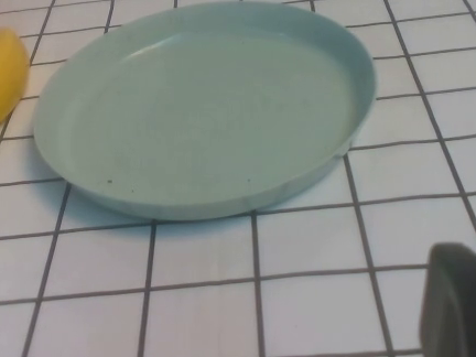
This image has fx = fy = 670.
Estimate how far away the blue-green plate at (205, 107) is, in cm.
37.3
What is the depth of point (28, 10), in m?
0.533
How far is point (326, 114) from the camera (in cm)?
37.9
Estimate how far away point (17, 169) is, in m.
0.385
